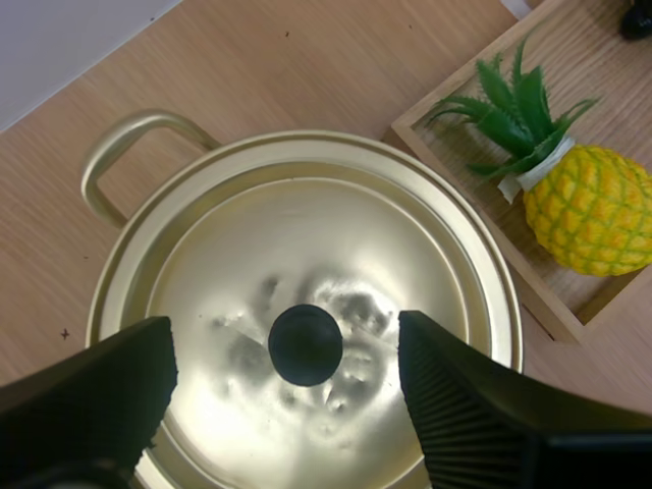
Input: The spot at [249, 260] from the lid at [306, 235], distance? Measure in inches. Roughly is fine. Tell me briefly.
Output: Roughly 1 inch.
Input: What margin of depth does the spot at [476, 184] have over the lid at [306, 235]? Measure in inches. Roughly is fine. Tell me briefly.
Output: 3 inches behind.
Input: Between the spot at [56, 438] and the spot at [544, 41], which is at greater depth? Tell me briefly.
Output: The spot at [544, 41], I'd say.
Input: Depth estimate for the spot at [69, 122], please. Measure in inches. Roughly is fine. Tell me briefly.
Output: About 9 inches from the camera.
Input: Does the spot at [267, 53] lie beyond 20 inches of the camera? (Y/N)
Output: N
